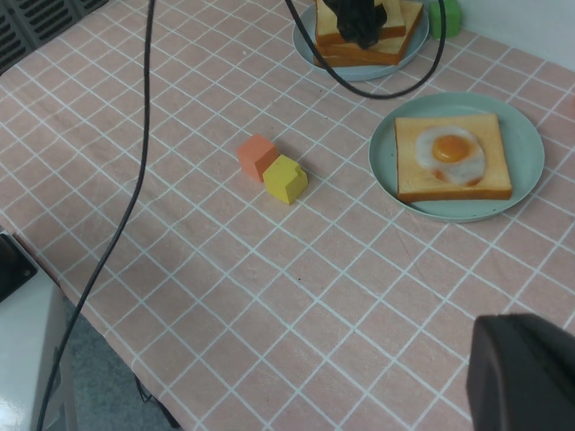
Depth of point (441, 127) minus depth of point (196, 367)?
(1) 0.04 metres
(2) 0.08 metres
2
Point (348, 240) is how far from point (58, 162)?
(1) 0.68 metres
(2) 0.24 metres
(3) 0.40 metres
3
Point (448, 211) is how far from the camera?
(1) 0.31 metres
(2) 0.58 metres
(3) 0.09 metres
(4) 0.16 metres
2
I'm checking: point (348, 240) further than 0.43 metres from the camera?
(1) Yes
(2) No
1
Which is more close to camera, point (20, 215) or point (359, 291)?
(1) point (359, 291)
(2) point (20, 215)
1
